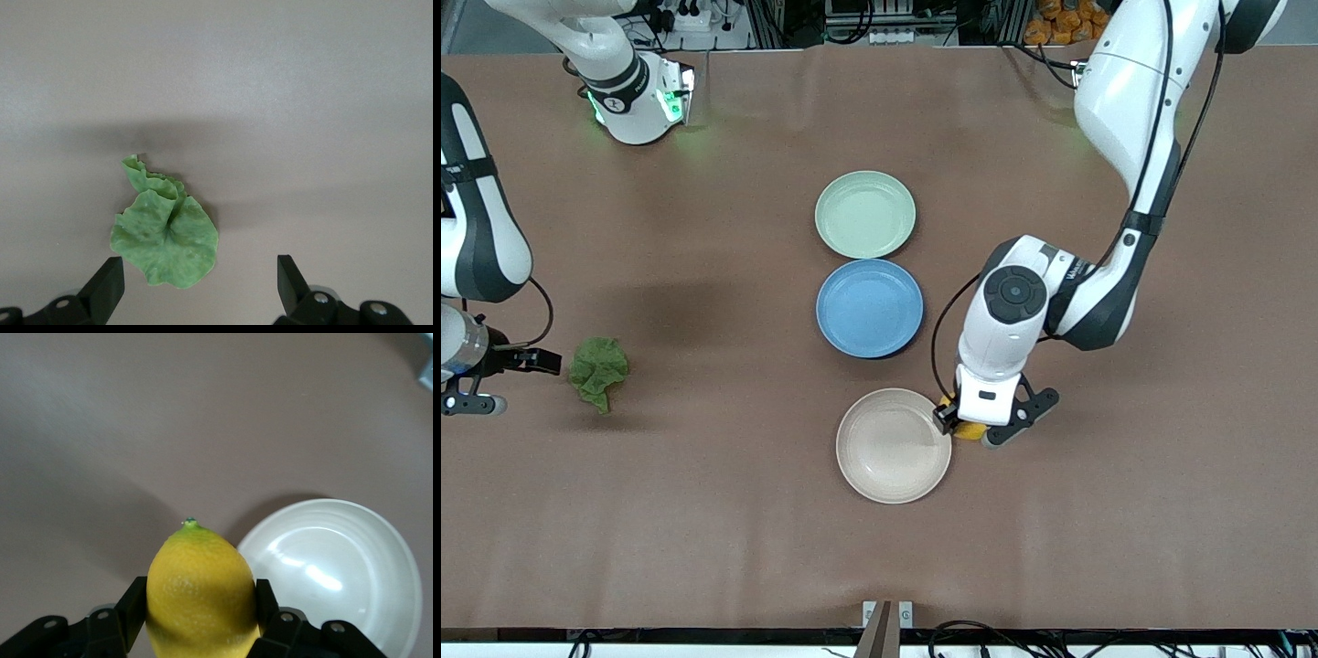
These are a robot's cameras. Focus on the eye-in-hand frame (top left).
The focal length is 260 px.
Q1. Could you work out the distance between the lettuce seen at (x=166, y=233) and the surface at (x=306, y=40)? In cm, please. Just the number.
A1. 22.4

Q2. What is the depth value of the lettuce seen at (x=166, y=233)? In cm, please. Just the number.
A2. 25.4

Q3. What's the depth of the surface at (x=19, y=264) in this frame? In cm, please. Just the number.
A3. 27.6

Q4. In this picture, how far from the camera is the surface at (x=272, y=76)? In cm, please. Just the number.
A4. 24.5

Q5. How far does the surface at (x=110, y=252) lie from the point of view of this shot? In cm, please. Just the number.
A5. 27.7

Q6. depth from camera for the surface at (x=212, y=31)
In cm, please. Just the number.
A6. 23.4

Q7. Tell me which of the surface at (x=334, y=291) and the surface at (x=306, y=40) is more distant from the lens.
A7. surface at (x=334, y=291)

